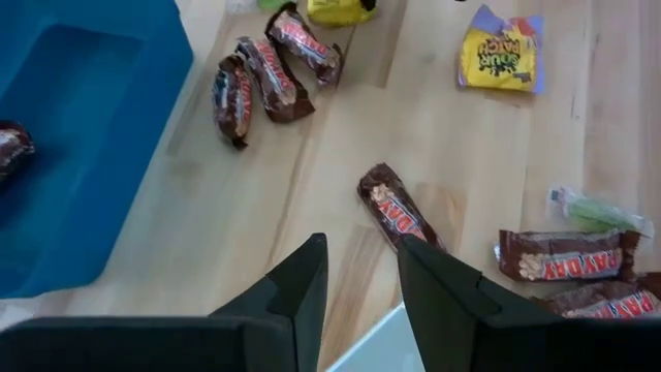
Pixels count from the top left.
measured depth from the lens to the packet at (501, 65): 29 centimetres.
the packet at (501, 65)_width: 7 centimetres.
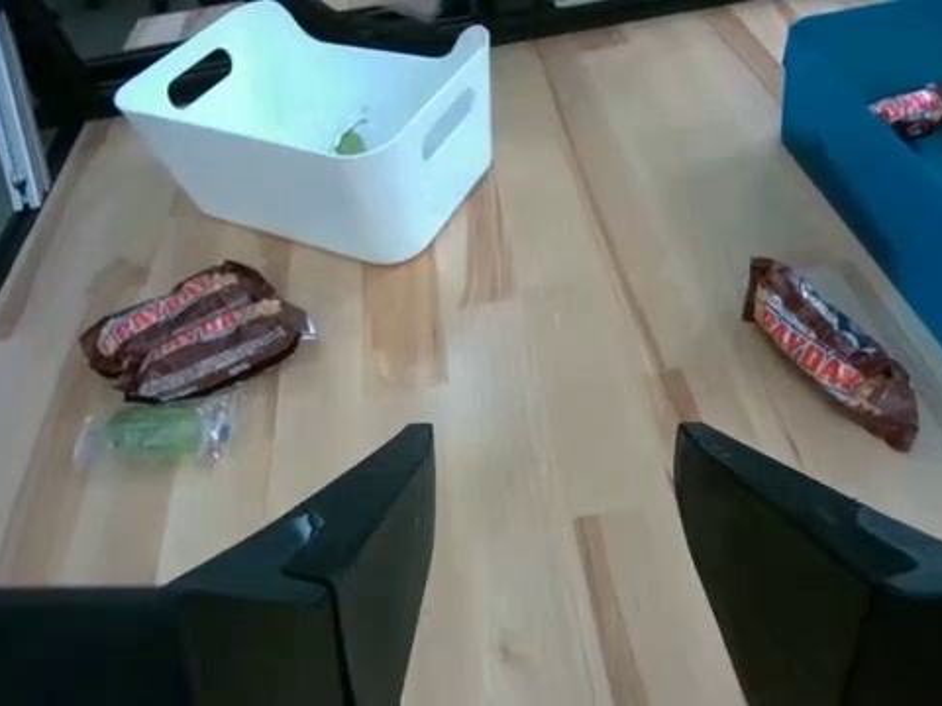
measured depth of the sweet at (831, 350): 27 centimetres.
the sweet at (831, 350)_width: 3 centimetres.
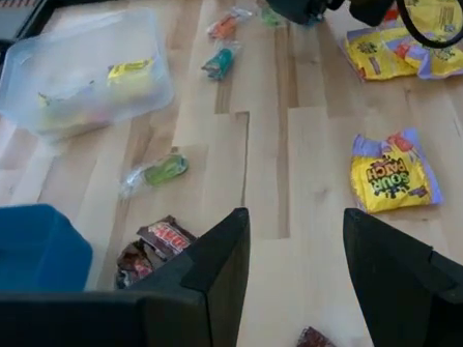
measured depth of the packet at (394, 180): 30 centimetres.
